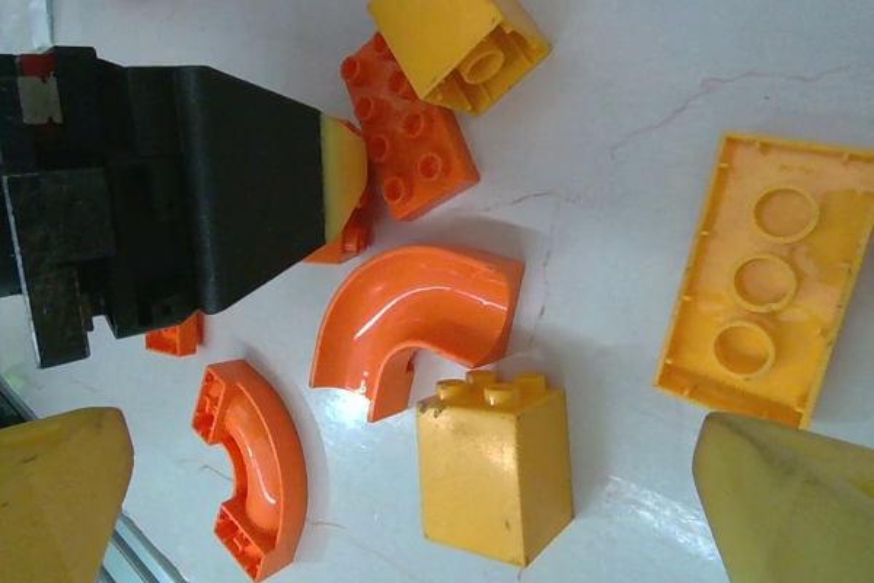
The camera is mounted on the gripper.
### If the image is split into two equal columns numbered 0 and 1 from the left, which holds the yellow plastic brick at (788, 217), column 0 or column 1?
column 1

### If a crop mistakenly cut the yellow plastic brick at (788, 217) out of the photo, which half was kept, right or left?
left

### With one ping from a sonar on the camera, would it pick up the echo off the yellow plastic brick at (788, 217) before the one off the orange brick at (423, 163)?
yes

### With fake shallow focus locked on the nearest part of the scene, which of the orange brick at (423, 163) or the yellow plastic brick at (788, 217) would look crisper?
the yellow plastic brick

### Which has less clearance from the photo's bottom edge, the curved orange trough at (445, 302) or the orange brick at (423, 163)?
the curved orange trough

